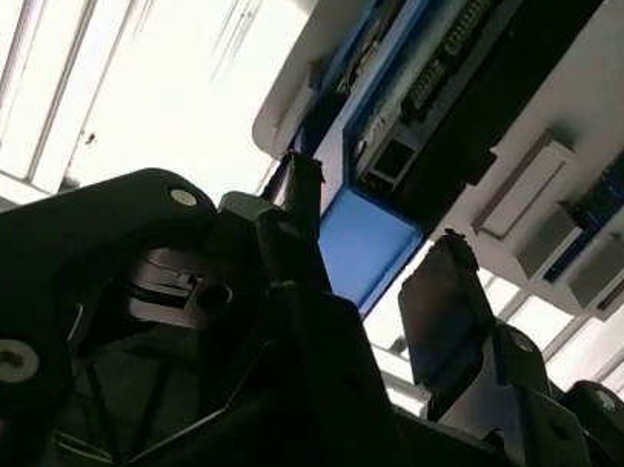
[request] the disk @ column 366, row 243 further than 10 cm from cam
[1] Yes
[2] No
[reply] [1] Yes
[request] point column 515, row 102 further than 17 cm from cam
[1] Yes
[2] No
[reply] [2] No
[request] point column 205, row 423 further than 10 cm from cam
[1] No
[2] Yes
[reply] [1] No
